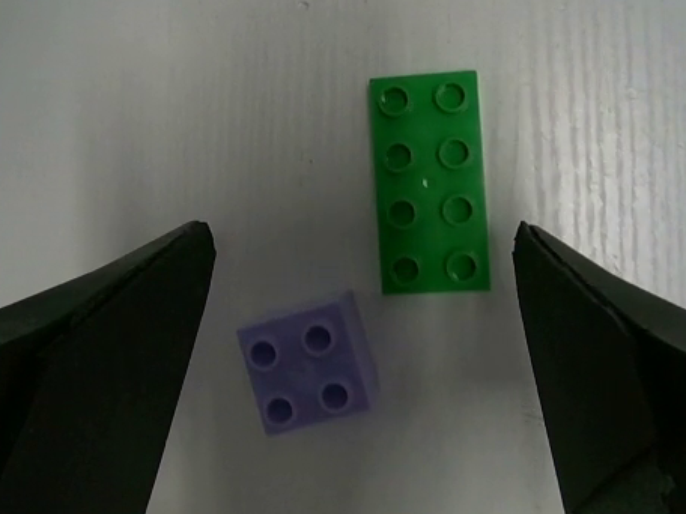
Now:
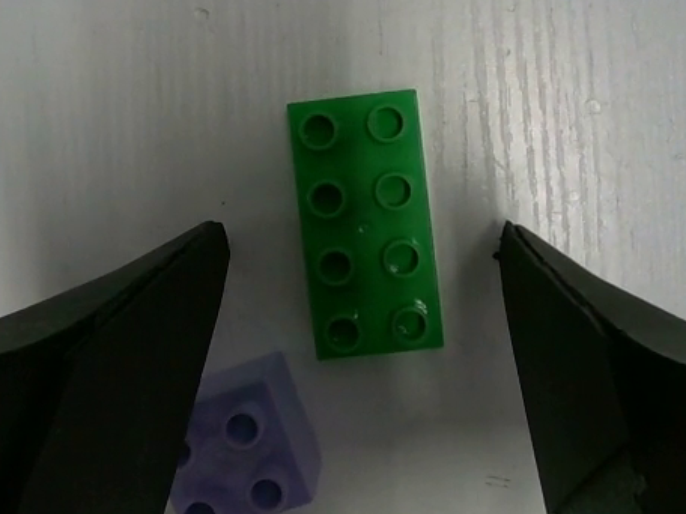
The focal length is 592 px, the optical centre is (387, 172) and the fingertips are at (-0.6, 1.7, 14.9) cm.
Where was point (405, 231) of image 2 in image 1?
[462, 187]
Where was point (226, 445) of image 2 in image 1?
[304, 351]
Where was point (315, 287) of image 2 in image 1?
[384, 229]
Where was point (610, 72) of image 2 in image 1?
[647, 64]
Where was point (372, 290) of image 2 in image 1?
[431, 235]
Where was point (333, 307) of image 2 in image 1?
[398, 247]
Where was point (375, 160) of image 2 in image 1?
[440, 126]
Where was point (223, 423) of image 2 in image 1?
[303, 332]
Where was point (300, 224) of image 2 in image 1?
[374, 176]
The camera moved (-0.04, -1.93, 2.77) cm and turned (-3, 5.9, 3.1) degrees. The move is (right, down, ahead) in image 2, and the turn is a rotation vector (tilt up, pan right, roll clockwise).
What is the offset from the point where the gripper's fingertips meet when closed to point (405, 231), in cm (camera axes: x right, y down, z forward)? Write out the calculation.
In image 1: (462, 187)
Lens distortion: small
With the camera's turn undone = (462, 187) rotated by (3, -5.9, -3.1) degrees = (401, 154)
Disparity in y = 154 - 231 = -77 px
Pixels from centre = 154 - 172 = -18 px
Depth = (focal length * move down - pixels from centre * move ahead) / disparity = (592 * (-1.93) - (-18) * 2.77) / (-77) = (-1142.56 - (-49.86)) / (-77) = -1092.7 / (-77) = 14.2 cm
Right of the camera = (x - centre x) * depth / focal length = (405 - 387) * 14.2 / 592 = 0.4 cm
Down from the camera = (y - centre y) * depth / focal length = (231 - 172) * 14.2 / 592 = 1.4 cm
Offset = (right, down, depth) - fingertips = (0.4, 1.4, 14.2) - (-0.6, 1.7, 14.9) = (1.0, -0.3, -0.7) cm
Between the fingers? yes
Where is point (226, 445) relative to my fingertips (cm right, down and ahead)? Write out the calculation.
In image 1: (304, 351)
Lens distortion: small
With the camera's turn undone = (304, 351) rotated by (3, -5.9, -3.1) degrees = (252, 327)
Disparity in y = 327 - 445 = -118 px
Pixels from centre = 327 - 172 = 155 px
Depth = (focal length * move down - pixels from centre * move ahead) / disparity = (592 * (-1.93) - 155 * 2.77) / (-118) = (-1142.56 - 429.35) / (-118) = -1571.91 / (-118) = 13.3 cm
Right of the camera = (x - centre x) * depth / focal length = (226 - 387) * 13.3 / 592 = -3.6 cm
Down from the camera = (y - centre y) * depth / focal length = (445 - 172) * 13.3 / 592 = 6.1 cm
Offset = (right, down, depth) - fingertips = (-3.6, 6.1, 13.3) - (-0.6, 1.7, 14.9) = (-3.0, 4.4, -1.6) cm
Between the fingers? maybe
